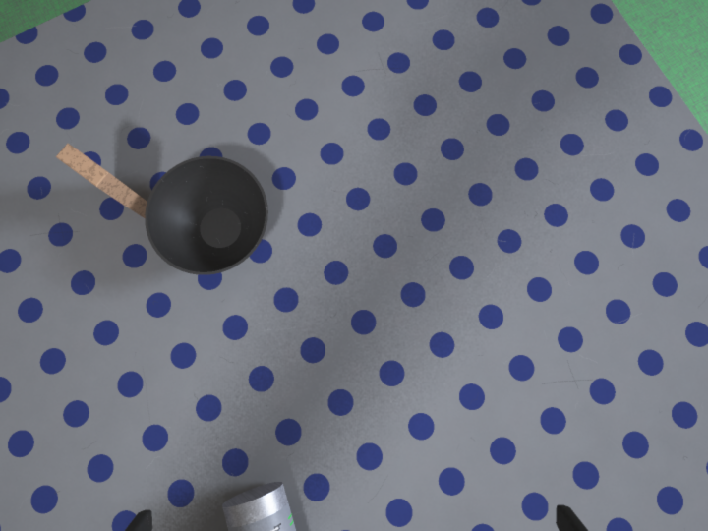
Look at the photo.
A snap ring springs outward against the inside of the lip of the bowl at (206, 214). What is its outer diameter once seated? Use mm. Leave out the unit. 98
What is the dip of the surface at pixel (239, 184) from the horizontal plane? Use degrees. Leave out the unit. 57
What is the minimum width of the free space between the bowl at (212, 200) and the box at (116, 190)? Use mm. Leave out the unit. 12
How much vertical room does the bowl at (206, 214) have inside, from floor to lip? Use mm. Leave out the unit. 45
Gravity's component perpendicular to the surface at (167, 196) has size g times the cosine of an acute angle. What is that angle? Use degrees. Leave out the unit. 60
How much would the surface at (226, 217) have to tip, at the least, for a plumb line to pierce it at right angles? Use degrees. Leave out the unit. 0
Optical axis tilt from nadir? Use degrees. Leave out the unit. 10
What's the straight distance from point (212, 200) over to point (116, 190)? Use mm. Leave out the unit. 86
